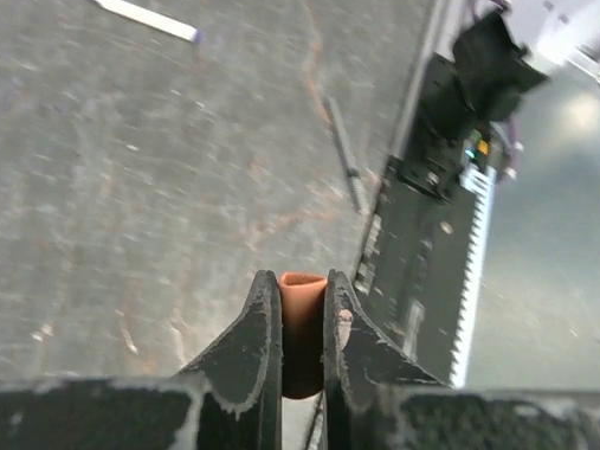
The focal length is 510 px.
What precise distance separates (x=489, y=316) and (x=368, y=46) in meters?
0.332

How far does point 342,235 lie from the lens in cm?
48.6

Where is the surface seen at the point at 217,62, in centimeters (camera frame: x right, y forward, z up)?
(-8.2, 50.6, 16.1)

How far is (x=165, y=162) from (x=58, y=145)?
0.277 ft

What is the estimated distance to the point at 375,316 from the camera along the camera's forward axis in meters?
0.465

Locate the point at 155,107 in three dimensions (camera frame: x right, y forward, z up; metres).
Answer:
(-0.130, 0.461, 0.106)

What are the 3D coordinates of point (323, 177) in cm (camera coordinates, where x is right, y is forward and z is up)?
(2.3, 50.2, 4.7)

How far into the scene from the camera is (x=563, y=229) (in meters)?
0.605

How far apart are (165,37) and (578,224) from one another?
1.707 ft

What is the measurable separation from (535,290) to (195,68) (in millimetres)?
425

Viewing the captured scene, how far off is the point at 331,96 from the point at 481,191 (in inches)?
7.88

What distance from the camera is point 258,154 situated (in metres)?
0.483

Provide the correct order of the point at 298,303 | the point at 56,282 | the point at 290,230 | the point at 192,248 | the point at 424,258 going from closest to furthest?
1. the point at 298,303
2. the point at 56,282
3. the point at 192,248
4. the point at 290,230
5. the point at 424,258

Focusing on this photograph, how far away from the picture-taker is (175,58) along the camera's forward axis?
0.489 meters

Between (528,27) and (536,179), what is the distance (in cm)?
23.5

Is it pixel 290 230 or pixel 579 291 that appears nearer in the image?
pixel 290 230

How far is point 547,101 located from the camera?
689 mm

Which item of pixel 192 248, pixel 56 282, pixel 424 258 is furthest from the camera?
pixel 424 258

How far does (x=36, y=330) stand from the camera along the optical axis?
1.188 feet

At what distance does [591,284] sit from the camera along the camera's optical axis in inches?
23.06

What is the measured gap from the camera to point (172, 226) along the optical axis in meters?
0.426

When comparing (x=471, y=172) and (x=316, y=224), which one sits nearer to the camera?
(x=316, y=224)

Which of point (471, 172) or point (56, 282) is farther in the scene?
point (471, 172)
